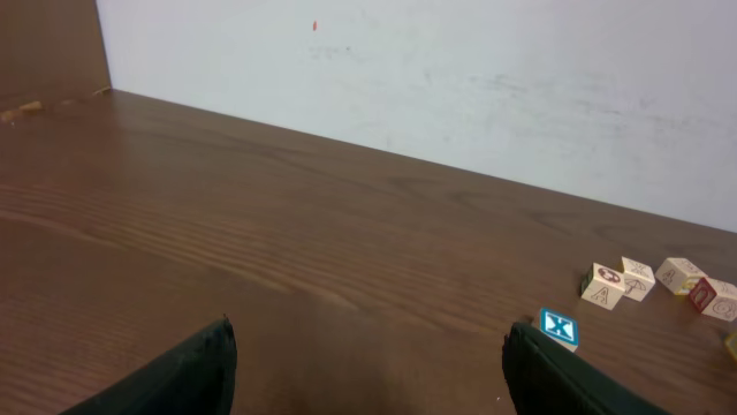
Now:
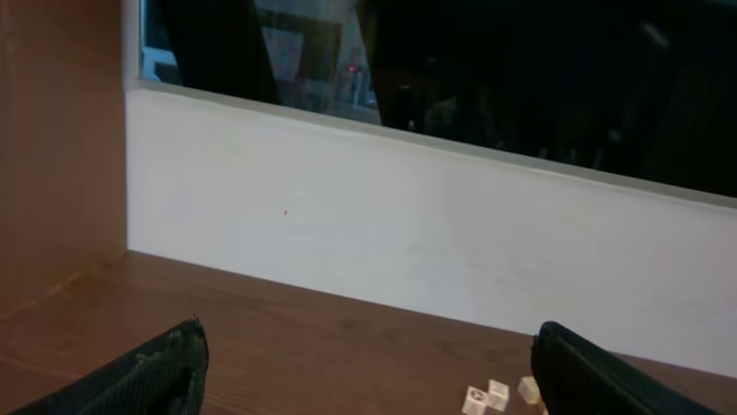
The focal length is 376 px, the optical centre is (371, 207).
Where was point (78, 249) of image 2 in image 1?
[31, 68]
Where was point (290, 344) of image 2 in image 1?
[324, 199]
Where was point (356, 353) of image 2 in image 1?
[417, 215]
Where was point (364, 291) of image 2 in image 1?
[423, 146]
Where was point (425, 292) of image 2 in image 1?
[509, 148]
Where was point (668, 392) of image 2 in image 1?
on the gripper
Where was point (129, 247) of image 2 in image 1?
[113, 85]
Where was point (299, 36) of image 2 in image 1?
out of view
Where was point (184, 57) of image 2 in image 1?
out of view
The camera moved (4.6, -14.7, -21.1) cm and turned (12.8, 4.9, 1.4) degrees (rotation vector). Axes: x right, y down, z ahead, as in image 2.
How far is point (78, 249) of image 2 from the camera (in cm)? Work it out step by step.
Same point in image 1: (31, 68)
Lens distortion: small
Corrected for the turn = (31, 68) rotated by (-12.8, -4.9, -1.4) degrees = (-13, 159)
Shift in x = -13 − 78 = -91 px
Pixels from centre = -13 − 371 = -384 px
Depth = (focal length × move right − pixels from centre × move ahead) ÷ shift = (376 × 4.6 − (-384) × (-21.1)) ÷ (-91) = (1729.6 − 8102.4) ÷ (-91) = -6372.8 ÷ (-91) = 70.0 cm
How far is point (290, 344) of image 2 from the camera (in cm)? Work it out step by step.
Same point in image 1: (324, 199)
Lens distortion: small
Corrected for the turn = (324, 199) rotated by (-12.8, -4.9, -1.4) degrees = (290, 286)
Shift in y = 286 − 344 = -58 px
Pixels from centre = 286 − 207 = 79 px
Depth = (focal length × move down − pixels from centre × move ahead) ÷ shift = (376 × (-14.7) − 79 × (-21.1)) ÷ (-58) = (-5527.2 − (-1666.9)) ÷ (-58) = -3860.3 ÷ (-58) = 66.6 cm
